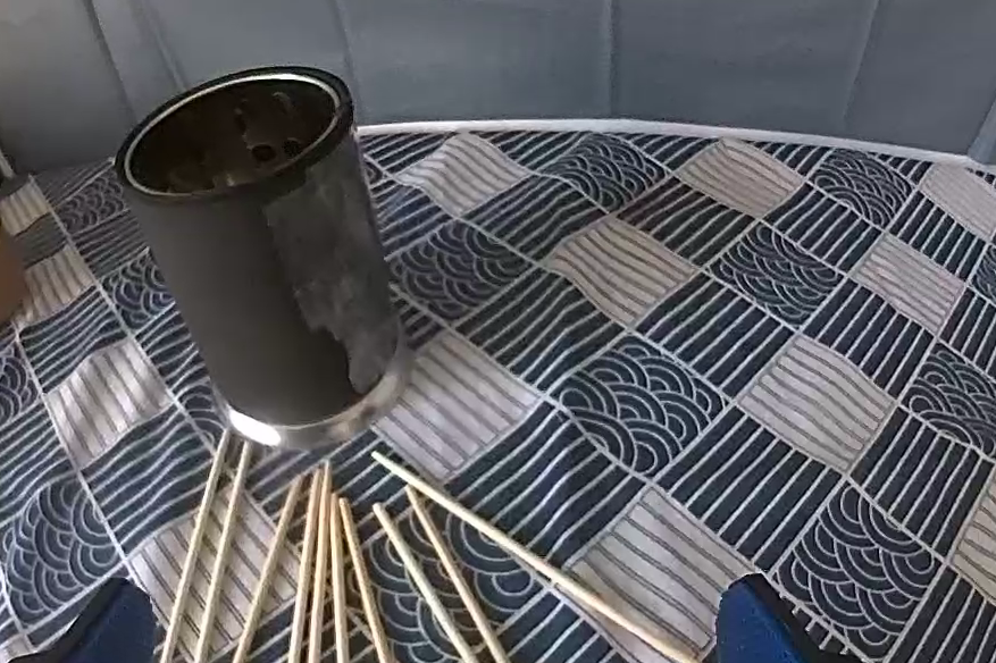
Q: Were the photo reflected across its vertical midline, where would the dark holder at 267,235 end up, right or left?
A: right
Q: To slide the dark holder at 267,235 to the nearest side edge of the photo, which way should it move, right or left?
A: left
